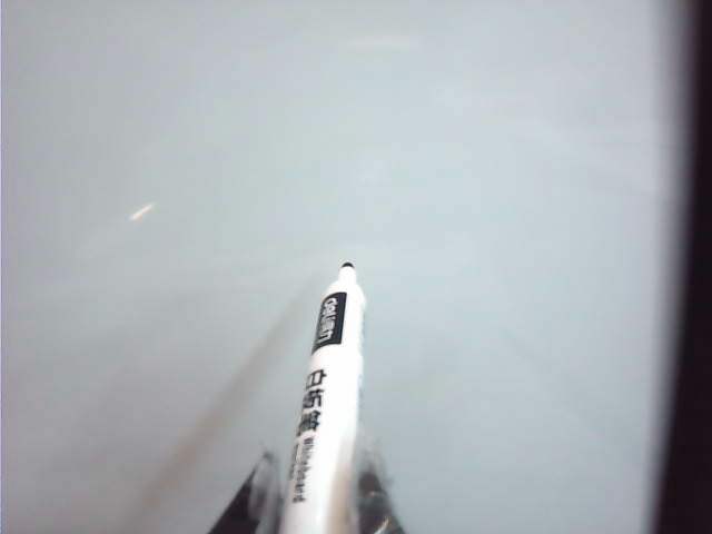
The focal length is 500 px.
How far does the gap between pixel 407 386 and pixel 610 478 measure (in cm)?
13.0

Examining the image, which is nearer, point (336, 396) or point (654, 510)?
point (336, 396)

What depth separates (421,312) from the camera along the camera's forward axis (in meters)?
0.277

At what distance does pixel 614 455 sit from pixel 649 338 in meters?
0.072

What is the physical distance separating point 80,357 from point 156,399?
0.164ft

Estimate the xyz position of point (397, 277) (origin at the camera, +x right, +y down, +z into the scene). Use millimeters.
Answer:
(19, 7, 276)

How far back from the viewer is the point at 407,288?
0.276m

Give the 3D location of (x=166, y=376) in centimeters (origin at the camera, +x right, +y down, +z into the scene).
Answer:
(-11.4, 6.5, 29.5)

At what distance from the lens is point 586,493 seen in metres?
0.299

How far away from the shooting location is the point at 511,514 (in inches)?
12.11

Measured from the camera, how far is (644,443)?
0.285 metres

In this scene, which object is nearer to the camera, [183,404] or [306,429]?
[306,429]

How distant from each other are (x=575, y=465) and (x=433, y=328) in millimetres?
116

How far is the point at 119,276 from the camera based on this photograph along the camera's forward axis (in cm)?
28.7

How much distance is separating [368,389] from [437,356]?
0.143 ft

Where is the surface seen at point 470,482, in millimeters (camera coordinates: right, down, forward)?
(64, 129, 301)

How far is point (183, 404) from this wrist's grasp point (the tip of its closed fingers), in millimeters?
229

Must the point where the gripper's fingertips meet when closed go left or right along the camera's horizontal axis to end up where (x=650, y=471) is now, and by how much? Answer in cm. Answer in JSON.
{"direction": "right", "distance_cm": 17.3}

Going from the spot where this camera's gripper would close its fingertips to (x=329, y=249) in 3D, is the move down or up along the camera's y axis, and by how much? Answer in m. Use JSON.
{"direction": "up", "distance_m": 0.046}

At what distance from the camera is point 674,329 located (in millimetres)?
270

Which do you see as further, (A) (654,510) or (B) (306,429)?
(A) (654,510)

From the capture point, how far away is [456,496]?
1.002 feet

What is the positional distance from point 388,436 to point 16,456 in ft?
0.767

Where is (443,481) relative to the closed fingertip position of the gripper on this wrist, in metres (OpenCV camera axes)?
(0.057, 0.091, 0.206)

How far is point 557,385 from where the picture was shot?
0.284 m
